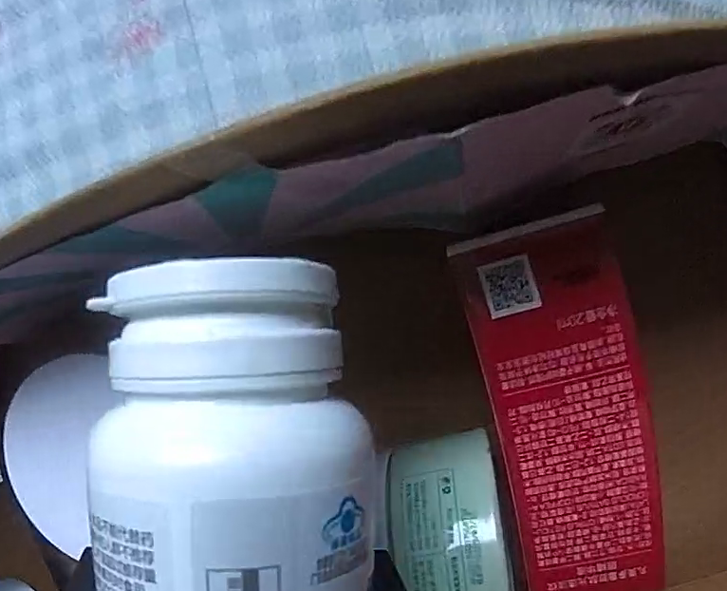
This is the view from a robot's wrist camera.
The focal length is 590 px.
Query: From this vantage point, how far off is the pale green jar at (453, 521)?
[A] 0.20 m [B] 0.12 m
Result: B
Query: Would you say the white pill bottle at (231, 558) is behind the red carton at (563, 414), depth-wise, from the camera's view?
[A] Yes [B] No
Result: B
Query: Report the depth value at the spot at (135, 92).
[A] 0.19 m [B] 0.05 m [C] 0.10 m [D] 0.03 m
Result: A
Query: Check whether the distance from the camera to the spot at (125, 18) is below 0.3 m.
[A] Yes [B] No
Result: A
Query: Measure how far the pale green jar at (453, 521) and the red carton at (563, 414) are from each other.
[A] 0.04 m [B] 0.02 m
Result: A
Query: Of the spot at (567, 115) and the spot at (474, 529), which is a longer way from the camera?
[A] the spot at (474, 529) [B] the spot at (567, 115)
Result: A
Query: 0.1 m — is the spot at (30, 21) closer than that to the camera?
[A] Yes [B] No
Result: B
